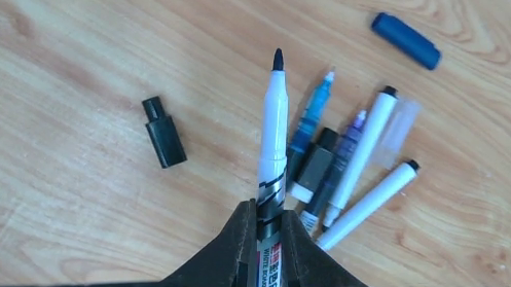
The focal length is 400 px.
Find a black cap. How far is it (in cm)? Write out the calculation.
Pixel: (160, 129)
Opposite edges: (149, 98), (175, 163)
Size in pixels = √((175 - 149)² + (163 - 98)²) = 70 px
Actual size ≈ 3.2 cm
Depth = focal length × actual size / size in pixels = 400 × 3.2 / 70 = 18.3 cm
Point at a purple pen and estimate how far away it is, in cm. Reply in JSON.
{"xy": [349, 142], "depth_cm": 21.5}
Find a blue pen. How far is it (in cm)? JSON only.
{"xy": [309, 119], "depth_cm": 20.8}
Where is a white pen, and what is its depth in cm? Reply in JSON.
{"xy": [276, 104], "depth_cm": 13.1}
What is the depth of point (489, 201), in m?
0.251
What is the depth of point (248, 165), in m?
0.211
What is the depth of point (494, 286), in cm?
26.1
